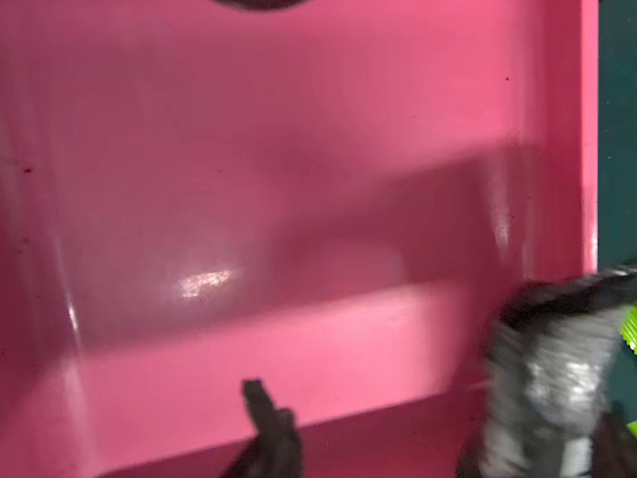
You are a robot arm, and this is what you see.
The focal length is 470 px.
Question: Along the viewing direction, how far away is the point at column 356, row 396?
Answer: 17.5 cm

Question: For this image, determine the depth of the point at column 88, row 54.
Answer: 14.5 cm

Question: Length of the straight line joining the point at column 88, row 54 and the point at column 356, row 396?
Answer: 12.8 cm

